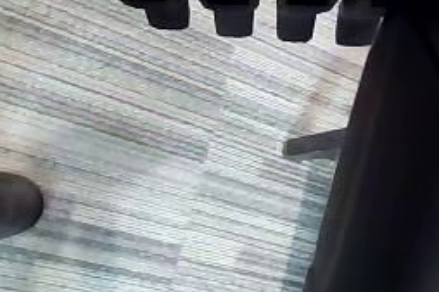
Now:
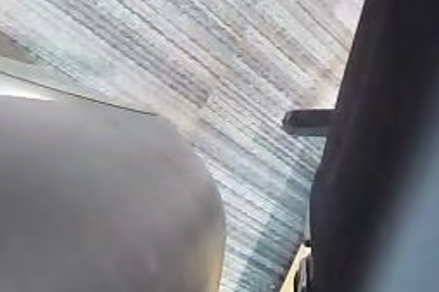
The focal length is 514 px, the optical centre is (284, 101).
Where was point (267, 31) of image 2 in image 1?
[246, 78]
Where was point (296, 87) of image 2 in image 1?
[287, 117]
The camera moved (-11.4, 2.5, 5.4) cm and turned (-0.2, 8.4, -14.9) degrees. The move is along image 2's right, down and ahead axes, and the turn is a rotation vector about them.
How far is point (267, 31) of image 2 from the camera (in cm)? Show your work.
Same point in image 1: (246, 78)
Lens distortion: small
Without the rotation = (246, 78) rotated by (0.2, -8.4, 14.9) degrees = (177, 57)
Parallax in x = 177 - 267 = -90 px
Pixels from centre = 177 - 284 = -107 px
Depth = (focal length * move right - pixels from centre * move ahead) / parallax = (514 * (-11.4) - (-107) * 5.4) / (-90) = (-5859.6 - (-577.8)) / (-90) = -5281.8 / (-90) = 58.7 cm
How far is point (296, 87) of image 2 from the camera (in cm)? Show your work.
Same point in image 1: (287, 117)
Lens distortion: small
Without the rotation = (287, 117) rotated by (0.2, -8.4, 14.9) degrees = (208, 106)
Parallax in x = 208 - 296 = -88 px
Pixels from centre = 208 - 284 = -76 px
Depth = (focal length * move right - pixels from centre * move ahead) / parallax = (514 * (-11.4) - (-76) * 5.4) / (-88) = (-5859.6 - (-410.4)) / (-88) = -5449.2 / (-88) = 61.9 cm
